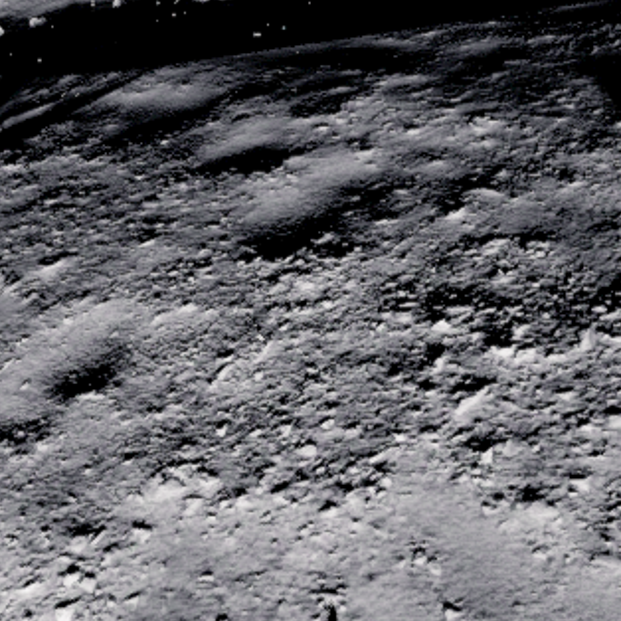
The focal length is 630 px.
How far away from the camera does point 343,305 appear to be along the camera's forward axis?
310 cm

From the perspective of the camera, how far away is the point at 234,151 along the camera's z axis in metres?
4.54

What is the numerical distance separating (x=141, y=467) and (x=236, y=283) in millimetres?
1160

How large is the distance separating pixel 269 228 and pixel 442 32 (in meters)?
3.44

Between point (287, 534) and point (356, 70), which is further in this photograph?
point (356, 70)

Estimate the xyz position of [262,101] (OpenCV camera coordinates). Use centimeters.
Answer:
(-39, -161, 513)

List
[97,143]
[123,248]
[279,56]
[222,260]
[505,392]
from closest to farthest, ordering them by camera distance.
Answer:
[505,392], [222,260], [123,248], [97,143], [279,56]

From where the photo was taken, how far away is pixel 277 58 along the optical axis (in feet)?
19.6

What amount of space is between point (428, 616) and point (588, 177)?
8.56ft

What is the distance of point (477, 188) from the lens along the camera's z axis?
369 centimetres

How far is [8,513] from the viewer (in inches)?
98.2

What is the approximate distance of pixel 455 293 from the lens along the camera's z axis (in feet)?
9.99

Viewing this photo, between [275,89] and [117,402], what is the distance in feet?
10.9

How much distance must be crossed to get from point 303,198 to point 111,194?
4.54 feet

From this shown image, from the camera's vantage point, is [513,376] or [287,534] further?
[513,376]

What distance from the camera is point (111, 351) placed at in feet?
10.2

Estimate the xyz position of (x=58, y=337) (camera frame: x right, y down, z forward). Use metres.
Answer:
(-1.33, 0.15, 3.26)

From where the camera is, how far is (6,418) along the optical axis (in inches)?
114

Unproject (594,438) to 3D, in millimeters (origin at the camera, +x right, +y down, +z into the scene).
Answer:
(1050, 482, 2365)

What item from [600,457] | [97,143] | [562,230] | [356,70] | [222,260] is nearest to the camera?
[600,457]

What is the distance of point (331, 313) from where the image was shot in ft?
10.1

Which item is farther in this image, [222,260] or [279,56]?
[279,56]

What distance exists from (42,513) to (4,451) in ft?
1.42
